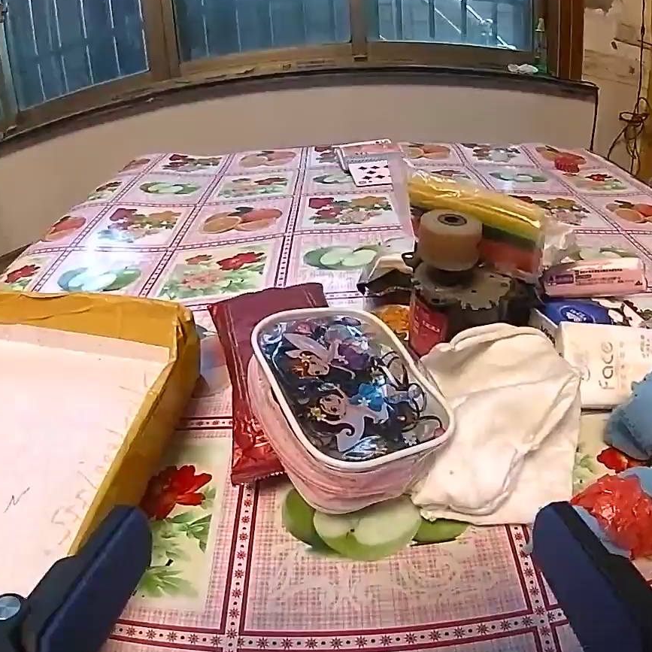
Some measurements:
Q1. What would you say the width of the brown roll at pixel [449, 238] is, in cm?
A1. Around 3.1 cm

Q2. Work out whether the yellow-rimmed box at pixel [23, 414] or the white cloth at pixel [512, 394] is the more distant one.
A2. The yellow-rimmed box

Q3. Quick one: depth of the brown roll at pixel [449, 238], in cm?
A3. Around 21.9 cm

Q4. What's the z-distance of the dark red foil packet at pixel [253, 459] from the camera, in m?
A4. Around 0.213 m

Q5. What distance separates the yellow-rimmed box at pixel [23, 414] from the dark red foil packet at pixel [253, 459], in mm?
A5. Around 163 mm

